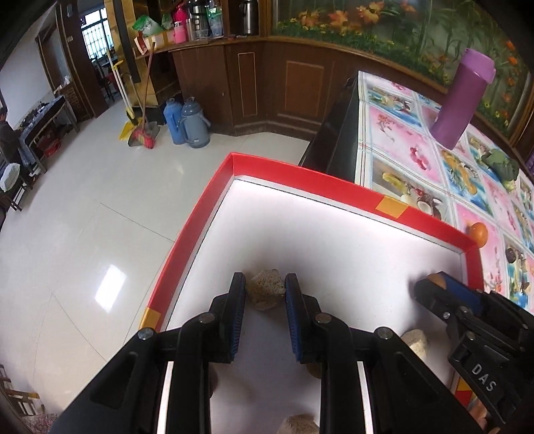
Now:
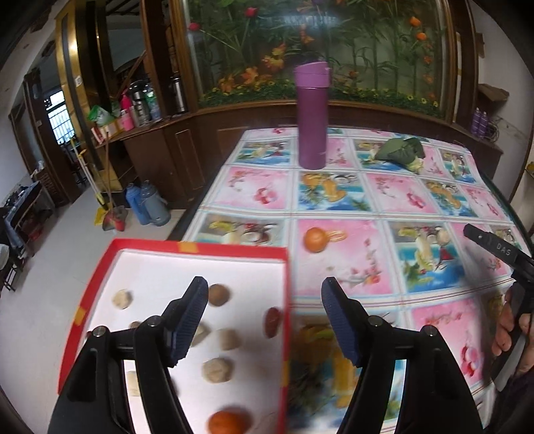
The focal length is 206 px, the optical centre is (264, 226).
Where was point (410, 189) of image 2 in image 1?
[507, 206]
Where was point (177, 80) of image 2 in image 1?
[249, 1]
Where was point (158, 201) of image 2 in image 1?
[201, 121]
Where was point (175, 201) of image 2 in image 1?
[218, 125]
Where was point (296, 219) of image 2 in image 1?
[454, 202]
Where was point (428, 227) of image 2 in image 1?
[518, 251]
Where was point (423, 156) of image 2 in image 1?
[515, 179]
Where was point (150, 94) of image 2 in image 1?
[213, 10]
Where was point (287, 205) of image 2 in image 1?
[442, 180]
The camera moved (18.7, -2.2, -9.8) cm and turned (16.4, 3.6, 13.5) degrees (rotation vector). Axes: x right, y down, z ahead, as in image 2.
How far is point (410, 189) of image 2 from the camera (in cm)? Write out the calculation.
Match in image 1: (507, 206)
Lens distortion: too large to triangulate
Depth ≈ 34.0 cm
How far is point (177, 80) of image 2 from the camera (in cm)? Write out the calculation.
Match in image 1: (249, 1)
Lens distortion: too large to triangulate
Depth ≈ 107.8 cm
